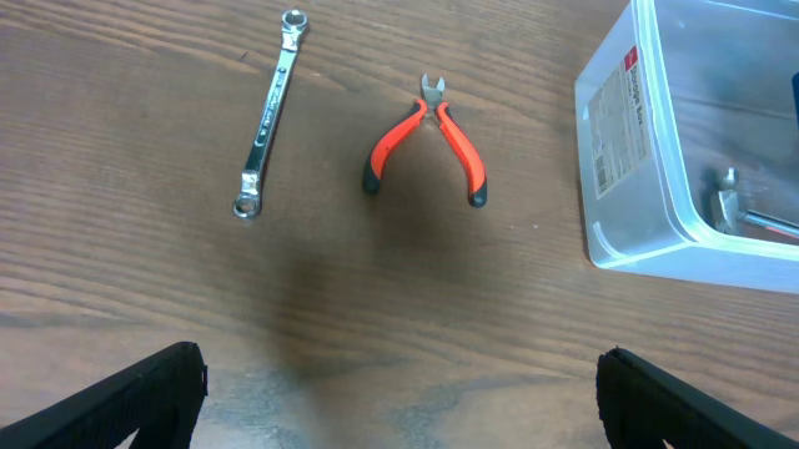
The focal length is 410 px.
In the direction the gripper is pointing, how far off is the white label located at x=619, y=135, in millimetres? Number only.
160

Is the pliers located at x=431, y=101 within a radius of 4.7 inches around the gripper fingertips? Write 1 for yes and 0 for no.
0

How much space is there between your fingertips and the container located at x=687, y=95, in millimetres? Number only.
380

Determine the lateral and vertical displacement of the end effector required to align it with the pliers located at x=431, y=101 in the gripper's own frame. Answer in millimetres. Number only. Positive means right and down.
+22, -21

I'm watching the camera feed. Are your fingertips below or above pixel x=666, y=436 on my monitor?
above

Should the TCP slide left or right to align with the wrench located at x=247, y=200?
left

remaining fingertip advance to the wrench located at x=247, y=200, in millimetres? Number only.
165

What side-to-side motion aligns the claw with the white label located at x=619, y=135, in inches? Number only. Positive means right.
+4.9

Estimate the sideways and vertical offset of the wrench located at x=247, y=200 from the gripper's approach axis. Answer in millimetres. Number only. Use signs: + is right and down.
-97, +26

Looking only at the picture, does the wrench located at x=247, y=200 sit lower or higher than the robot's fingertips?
higher

